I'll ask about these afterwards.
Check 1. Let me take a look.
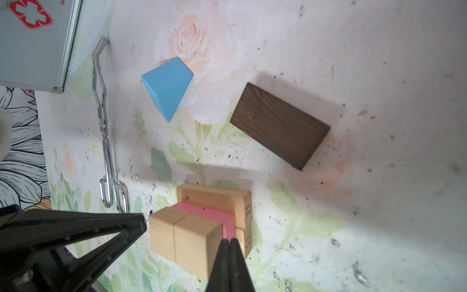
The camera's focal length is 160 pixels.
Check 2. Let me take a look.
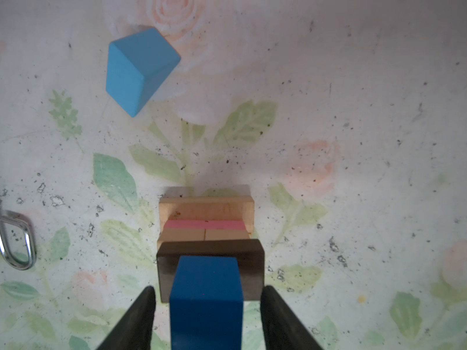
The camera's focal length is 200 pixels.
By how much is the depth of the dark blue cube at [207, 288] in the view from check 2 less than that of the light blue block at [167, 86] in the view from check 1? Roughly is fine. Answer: 62 millimeters
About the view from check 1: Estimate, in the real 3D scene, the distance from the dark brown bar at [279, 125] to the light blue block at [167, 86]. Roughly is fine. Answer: approximately 103 millimeters
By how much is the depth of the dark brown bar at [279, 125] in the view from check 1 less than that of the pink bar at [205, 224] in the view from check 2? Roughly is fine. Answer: 38 millimeters
